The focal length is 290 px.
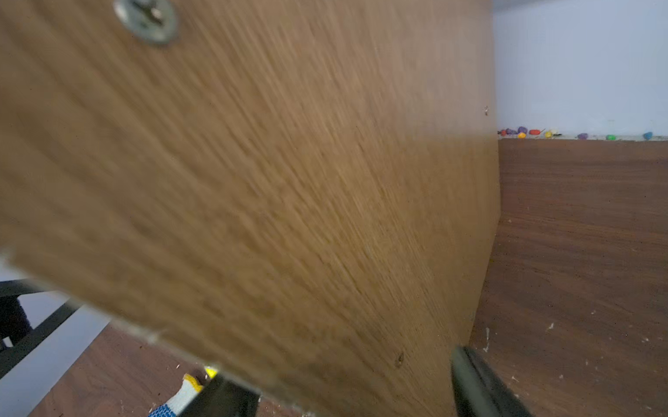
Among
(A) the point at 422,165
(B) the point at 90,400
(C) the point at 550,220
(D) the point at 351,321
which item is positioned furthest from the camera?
(B) the point at 90,400

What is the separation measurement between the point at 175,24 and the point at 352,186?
61mm

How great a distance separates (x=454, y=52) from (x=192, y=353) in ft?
0.571

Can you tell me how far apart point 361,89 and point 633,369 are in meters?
0.310

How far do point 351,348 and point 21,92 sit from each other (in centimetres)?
10.5

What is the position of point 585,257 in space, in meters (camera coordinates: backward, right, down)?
(-0.288, 0.260, 0.047)

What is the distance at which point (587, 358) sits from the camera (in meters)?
0.240

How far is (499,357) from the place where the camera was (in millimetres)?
268

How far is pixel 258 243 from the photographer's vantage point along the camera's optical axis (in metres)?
0.071

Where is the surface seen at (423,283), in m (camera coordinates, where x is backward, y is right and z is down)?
(-0.162, 0.051, 0.039)

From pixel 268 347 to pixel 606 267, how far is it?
0.348 meters

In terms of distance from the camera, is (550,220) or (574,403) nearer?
(574,403)

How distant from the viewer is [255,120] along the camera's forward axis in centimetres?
6.6

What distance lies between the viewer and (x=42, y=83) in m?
0.041

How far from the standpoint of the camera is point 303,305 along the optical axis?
3.41 inches

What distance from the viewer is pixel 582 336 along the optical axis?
0.823ft

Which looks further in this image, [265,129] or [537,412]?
[537,412]

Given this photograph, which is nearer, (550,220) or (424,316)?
(424,316)

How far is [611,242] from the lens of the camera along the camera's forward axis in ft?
0.937

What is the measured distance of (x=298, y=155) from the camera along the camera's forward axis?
7.6cm

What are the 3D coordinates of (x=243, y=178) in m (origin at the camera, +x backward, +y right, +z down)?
(-0.066, -0.020, -0.006)

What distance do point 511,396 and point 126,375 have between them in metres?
0.523

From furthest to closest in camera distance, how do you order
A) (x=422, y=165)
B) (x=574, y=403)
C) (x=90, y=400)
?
(x=90, y=400), (x=574, y=403), (x=422, y=165)
